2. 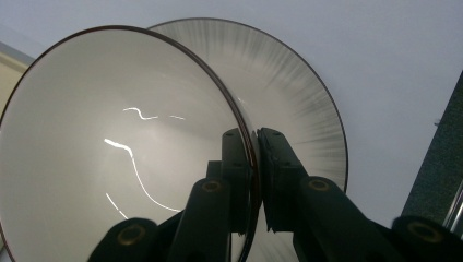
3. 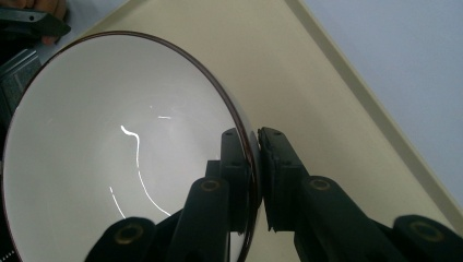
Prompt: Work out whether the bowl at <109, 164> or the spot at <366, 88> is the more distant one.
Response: The spot at <366, 88>

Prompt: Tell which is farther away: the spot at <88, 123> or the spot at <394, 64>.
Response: The spot at <394, 64>

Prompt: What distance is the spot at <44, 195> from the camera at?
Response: 132 mm

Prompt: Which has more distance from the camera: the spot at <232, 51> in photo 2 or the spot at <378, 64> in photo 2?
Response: The spot at <378, 64> in photo 2

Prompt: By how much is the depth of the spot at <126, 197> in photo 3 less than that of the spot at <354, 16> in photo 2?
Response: 37 mm

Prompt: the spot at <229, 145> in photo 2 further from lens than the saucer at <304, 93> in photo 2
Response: Nope

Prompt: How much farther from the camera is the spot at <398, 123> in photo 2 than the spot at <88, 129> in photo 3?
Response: 41 mm

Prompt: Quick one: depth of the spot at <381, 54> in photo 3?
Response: 208 mm

